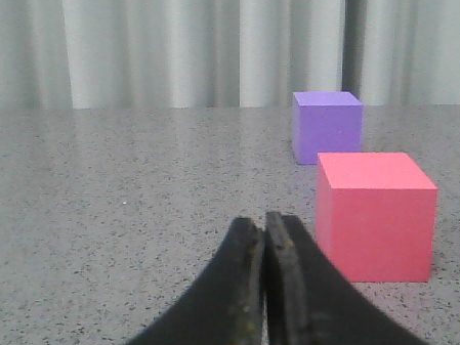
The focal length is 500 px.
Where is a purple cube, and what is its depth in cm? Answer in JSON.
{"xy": [327, 118], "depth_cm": 47.9}
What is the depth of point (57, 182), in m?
0.448
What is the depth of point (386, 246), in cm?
29.5
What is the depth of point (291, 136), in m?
0.583
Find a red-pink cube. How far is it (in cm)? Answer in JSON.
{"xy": [377, 199], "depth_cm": 28.5}
